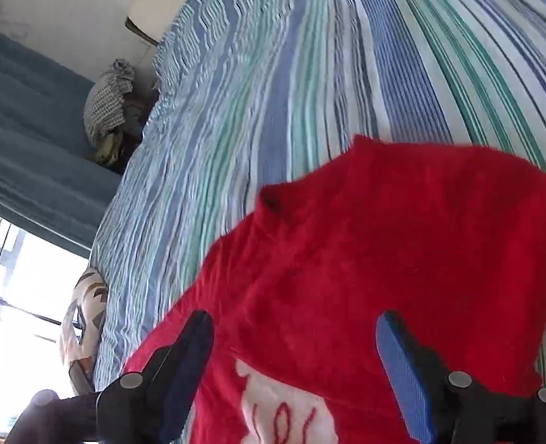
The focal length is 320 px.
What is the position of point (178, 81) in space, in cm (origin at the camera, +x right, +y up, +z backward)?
(-44.0, 64.1, -133.0)

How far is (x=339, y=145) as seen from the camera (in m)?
0.299

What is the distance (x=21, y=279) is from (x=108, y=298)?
182.2 cm

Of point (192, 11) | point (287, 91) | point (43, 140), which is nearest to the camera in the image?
point (287, 91)

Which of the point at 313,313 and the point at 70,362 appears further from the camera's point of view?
the point at 70,362

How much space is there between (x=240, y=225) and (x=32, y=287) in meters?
2.368

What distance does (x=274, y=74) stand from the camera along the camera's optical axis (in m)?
0.512

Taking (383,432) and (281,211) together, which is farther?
(281,211)

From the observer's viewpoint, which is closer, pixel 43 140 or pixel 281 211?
pixel 281 211

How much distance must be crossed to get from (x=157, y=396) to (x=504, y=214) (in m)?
0.195

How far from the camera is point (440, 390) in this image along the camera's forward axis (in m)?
0.065

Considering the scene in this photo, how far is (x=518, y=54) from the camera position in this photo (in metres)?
0.172

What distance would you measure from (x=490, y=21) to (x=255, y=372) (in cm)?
39.1

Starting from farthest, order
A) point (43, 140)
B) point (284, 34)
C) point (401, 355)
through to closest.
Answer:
point (43, 140), point (284, 34), point (401, 355)

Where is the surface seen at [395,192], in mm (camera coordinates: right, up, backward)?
(89, 22, -223)

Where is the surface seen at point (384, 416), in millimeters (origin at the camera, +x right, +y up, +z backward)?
(68, -120, -165)

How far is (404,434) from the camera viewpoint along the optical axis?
14.9 cm

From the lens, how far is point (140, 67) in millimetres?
2006

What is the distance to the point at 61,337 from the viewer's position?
3.039ft

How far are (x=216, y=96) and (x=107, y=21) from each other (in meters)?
1.652

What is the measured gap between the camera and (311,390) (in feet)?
0.704

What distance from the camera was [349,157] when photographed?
0.265m

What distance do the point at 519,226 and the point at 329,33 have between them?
1.328 feet
